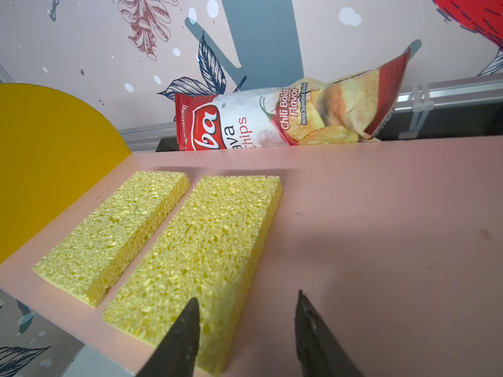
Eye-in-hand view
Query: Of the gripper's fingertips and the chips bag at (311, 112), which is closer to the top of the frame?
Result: The chips bag at (311, 112)
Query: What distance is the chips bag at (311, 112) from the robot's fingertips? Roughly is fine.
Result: 16 cm
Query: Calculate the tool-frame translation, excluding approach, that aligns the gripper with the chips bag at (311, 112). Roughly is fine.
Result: Right: 6 cm and up: 6 cm
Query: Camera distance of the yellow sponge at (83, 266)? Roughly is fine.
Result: 16 cm
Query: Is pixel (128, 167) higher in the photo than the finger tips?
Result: Yes
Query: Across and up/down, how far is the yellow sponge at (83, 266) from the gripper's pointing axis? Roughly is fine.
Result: Left: 12 cm and down: 3 cm
